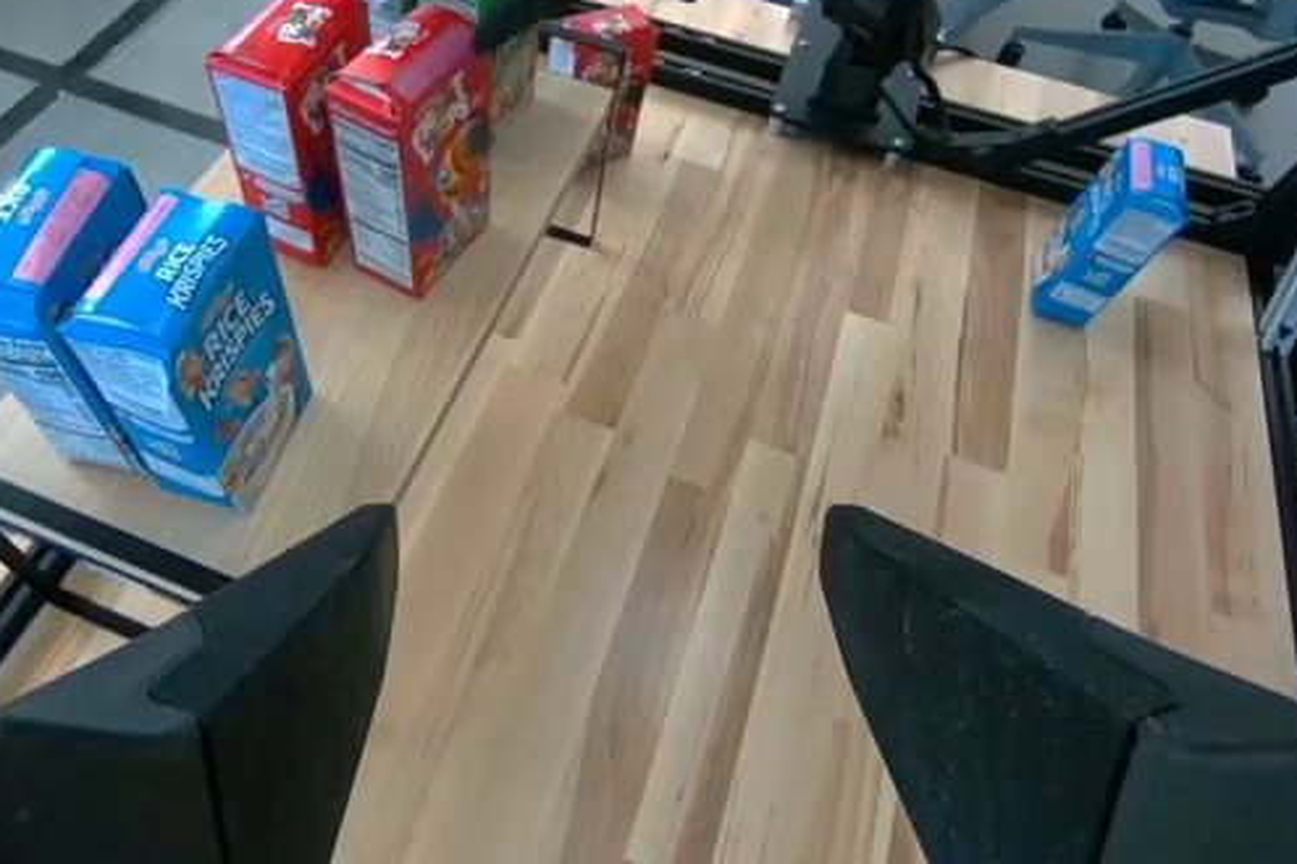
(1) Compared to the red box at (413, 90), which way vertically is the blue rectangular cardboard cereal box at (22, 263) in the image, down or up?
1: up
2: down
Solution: 2
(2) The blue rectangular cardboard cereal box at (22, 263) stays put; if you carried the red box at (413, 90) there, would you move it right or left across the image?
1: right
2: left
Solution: 2
